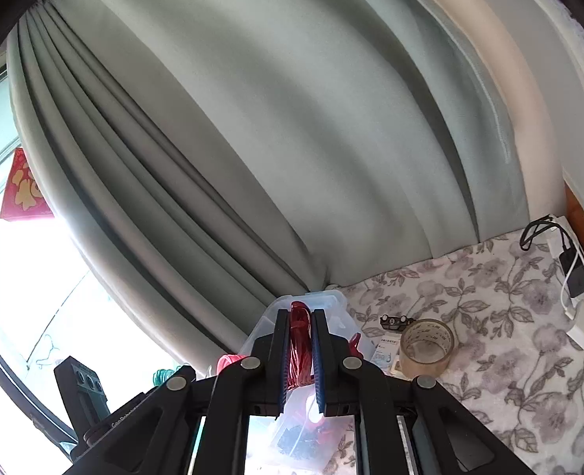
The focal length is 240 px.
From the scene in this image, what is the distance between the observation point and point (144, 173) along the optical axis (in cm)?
47.7

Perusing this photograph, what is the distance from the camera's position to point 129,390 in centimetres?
97.6

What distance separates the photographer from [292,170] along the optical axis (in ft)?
1.400

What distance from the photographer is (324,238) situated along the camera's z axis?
541 mm

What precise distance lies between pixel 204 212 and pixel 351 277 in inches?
15.73

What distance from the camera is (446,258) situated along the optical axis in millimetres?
426

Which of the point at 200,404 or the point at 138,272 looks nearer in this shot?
the point at 200,404

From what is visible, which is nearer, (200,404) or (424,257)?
(200,404)

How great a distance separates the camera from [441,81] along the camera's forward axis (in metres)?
0.226

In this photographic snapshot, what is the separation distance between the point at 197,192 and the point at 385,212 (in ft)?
1.363

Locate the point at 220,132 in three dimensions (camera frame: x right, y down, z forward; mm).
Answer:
(-137, -201, 416)

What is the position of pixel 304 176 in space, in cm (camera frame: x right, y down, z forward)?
(2.2, -11.0, 42.9)

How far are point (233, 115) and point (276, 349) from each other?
41.3cm

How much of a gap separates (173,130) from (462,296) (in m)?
0.692

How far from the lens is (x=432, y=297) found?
15.81 inches

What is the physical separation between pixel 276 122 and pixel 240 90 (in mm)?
88

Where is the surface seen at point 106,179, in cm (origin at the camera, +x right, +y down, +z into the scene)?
(-39.8, -13.1, 39.7)

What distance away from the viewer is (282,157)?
0.415 m

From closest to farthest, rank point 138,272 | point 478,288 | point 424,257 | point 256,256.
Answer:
point 478,288 → point 138,272 → point 424,257 → point 256,256

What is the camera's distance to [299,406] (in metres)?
0.255

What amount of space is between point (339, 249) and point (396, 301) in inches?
6.90

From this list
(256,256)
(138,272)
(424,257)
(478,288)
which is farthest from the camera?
(256,256)
